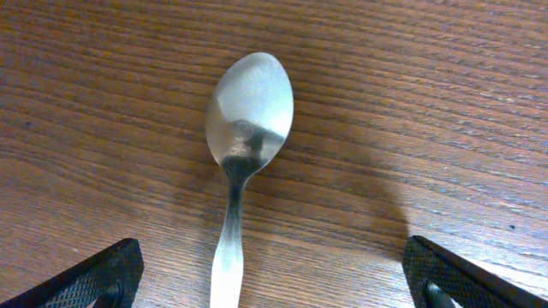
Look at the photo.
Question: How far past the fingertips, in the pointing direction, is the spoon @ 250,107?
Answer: 1.6 centimetres.

